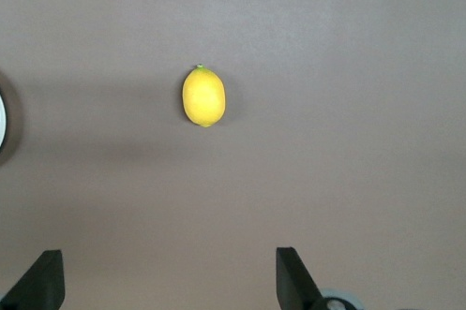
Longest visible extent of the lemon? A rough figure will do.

Approx. 93 millimetres.

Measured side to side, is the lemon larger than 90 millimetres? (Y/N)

N.

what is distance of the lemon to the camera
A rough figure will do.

Approx. 519 millimetres.

